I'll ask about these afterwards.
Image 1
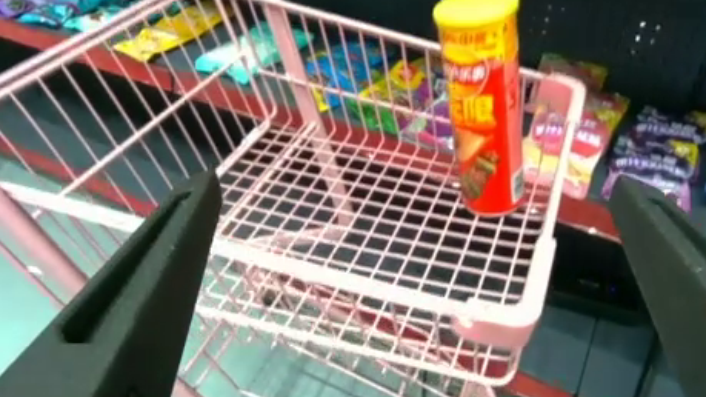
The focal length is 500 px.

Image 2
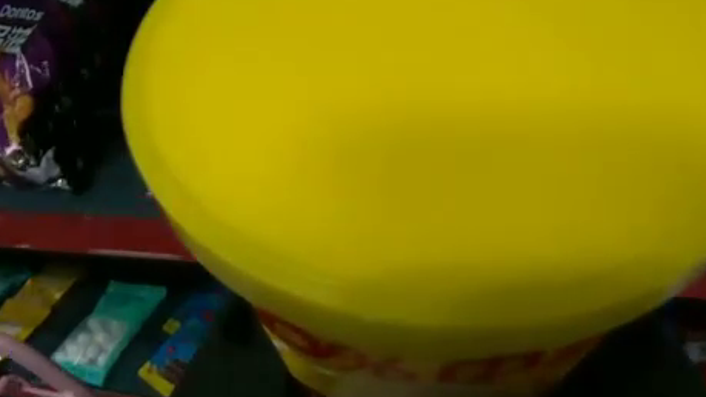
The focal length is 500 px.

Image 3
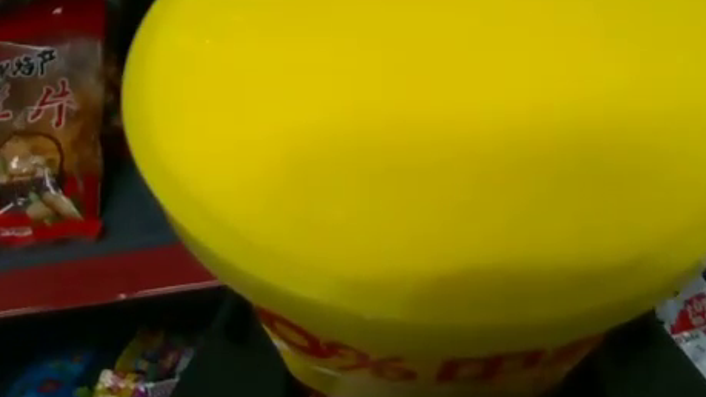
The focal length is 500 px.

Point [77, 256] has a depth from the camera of 0.44m.
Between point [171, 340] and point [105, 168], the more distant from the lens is point [171, 340].
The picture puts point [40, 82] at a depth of 0.50m.
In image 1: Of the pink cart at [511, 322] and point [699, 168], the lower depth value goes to the pink cart at [511, 322].
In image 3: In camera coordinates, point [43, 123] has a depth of 0.48m.
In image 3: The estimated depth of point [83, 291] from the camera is 0.43m.
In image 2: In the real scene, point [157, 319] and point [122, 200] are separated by 0.50m, point to point.
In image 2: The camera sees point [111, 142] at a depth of 0.64m.
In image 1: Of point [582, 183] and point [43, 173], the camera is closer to point [582, 183].
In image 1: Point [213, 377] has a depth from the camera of 1.04m.
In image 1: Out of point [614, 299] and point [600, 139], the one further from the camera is point [614, 299].
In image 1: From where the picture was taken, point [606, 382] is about 0.88m away.
